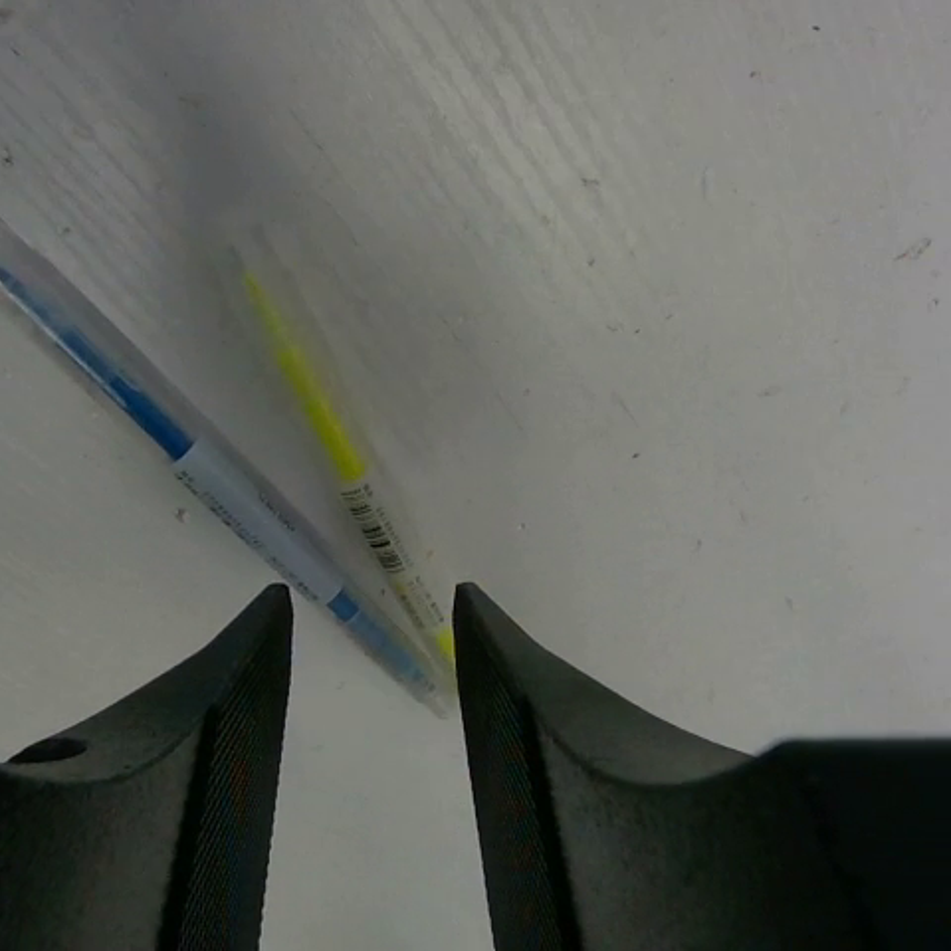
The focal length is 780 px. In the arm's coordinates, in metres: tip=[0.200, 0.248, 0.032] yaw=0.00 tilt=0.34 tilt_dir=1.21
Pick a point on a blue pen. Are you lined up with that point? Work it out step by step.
Blue pen: pixel (157, 424)
Spot straight below the gripper: (359, 507)
Error right in the image ≈ -0.040 m
Error up in the image ≈ 0.023 m
Image right, in the arm's axes = (cos(yaw), sin(yaw)) = (cos(0.00), sin(0.00)) = (1.000, 0.000)
Image up, in the arm's axes = (-sin(yaw), cos(yaw)) = (0.000, 1.000)
Move = error right · image right + error up · image up = -0.040 · (1.000, 0.000) + 0.023 · (0.000, 1.000) = (-0.040, 0.023) m
New position = tip + move = (0.200, 0.248) + (-0.040, 0.023) = (0.160, 0.271) m
Distance to move = √((-0.040)² + 0.023²) = 0.046 m
Lined up (within 0.02 m)? 0.046 ≥ 0.02, so no
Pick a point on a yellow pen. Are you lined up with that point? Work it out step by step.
Yellow pen: pixel (327, 424)
Spot straight below the gripper: (359, 507)
Error right in the image ≈ -0.006 m
Error up in the image ≈ 0.021 m
Image right, in the arm's axes = (cos(yaw), sin(yaw)) = (cos(0.00), sin(0.00)) = (1.000, 0.000)
Image up, in the arm's axes = (-sin(yaw), cos(yaw)) = (0.000, 1.000)
Move = error right · image right + error up · image up = -0.006 · (1.000, 0.000) + 0.021 · (0.000, 1.000) = (-0.006, 0.021) m
New position = tip + move = (0.200, 0.248) + (-0.006, 0.021) = (0.194, 0.269) m
Distance to move = √((-0.006)² + 0.021²) = 0.022 m
Lined up (within 0.02 m)? 0.022 ≥ 0.02, so no
